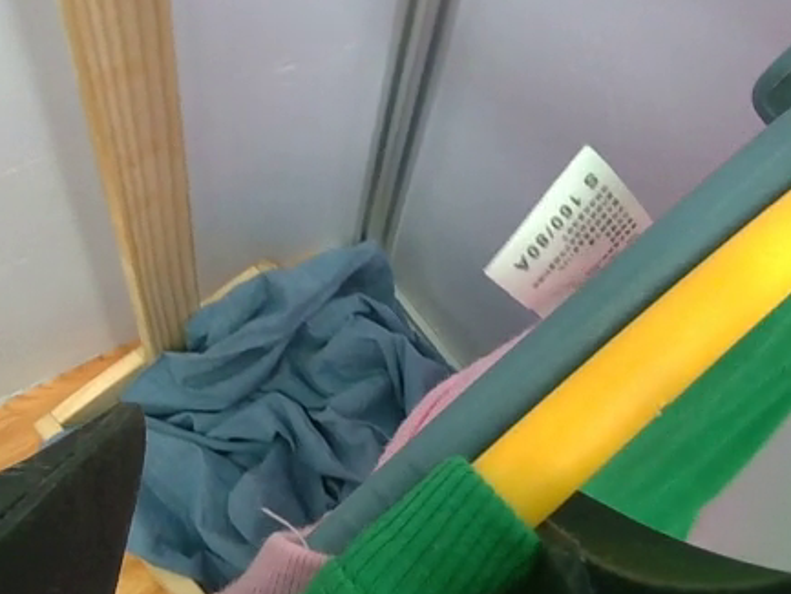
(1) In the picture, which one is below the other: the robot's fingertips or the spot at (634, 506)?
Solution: The spot at (634, 506).
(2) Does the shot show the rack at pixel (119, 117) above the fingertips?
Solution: Yep.
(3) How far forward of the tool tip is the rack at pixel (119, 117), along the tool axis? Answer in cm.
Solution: 21.6
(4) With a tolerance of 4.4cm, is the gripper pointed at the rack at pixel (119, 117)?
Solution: Nope.
